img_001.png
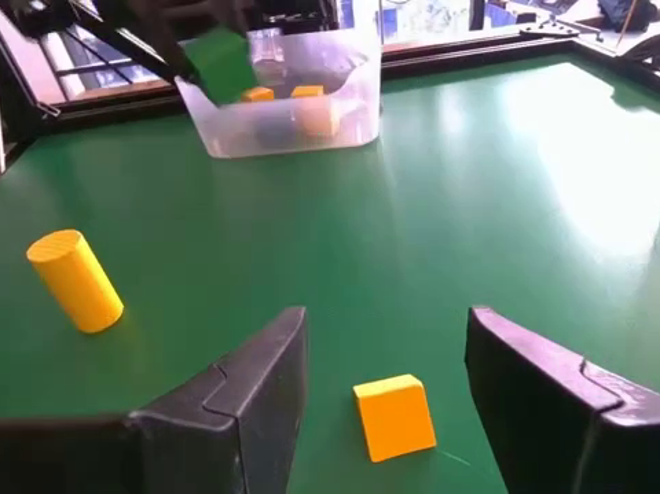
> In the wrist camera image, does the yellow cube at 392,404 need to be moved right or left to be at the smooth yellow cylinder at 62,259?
left
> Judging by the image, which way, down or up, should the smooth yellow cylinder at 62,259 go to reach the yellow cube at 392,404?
down
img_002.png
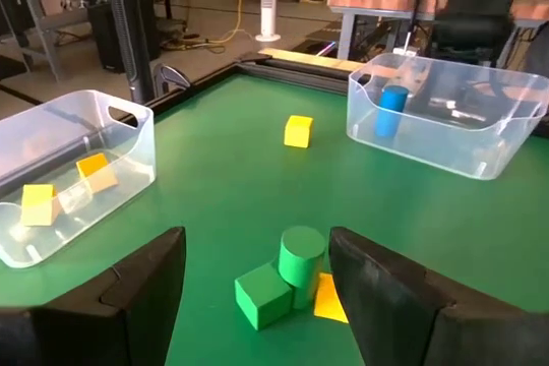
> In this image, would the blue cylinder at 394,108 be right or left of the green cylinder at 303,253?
right
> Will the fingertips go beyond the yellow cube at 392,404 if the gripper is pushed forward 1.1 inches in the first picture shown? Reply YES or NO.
NO
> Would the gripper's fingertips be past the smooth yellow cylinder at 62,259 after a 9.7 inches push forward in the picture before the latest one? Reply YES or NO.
YES
